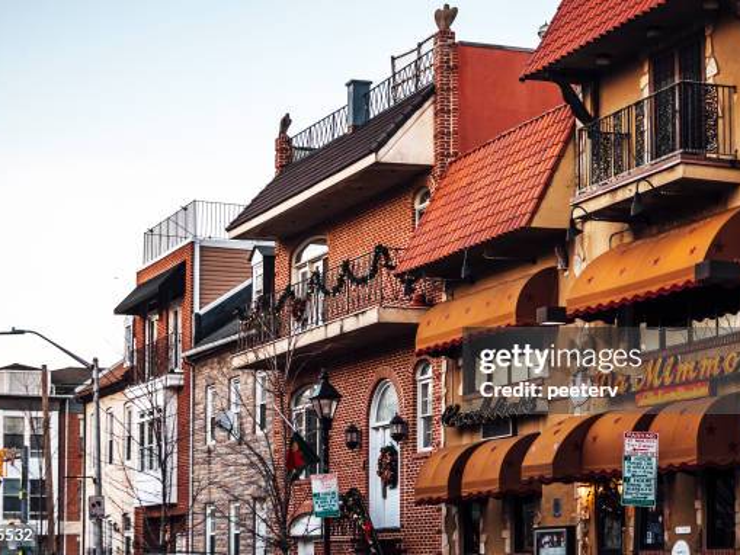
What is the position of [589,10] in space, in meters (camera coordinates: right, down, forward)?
(3.40, -4.13, 28.27)

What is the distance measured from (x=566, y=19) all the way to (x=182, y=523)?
87.1 ft

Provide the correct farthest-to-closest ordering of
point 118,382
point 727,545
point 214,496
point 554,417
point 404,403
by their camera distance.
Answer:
point 118,382, point 214,496, point 404,403, point 554,417, point 727,545

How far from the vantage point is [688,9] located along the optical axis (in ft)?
84.1

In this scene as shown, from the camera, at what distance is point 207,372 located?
166 feet

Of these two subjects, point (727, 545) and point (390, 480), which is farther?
point (390, 480)

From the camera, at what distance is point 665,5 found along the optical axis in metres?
25.4

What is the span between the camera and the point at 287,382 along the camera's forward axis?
40.3 meters

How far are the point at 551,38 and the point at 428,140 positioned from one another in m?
6.86

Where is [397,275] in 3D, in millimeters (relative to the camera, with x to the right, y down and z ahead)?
(522, -41, 34560)

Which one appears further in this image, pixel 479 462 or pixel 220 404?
pixel 220 404

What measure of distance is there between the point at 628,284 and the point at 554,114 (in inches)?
234

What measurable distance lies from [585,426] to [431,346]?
6.40 metres

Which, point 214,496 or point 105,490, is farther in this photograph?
point 105,490

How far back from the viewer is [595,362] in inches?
1124

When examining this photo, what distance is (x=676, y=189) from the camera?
82.5ft

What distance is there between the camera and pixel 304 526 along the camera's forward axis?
41386 millimetres

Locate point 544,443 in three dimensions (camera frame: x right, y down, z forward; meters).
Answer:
(2.68, 2.56, 28.06)

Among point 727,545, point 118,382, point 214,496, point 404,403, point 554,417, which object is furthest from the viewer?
point 118,382

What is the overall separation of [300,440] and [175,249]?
20.6 metres

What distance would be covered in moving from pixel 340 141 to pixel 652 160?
15502mm

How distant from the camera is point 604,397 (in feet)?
91.7

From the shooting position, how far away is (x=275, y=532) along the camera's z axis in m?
40.1
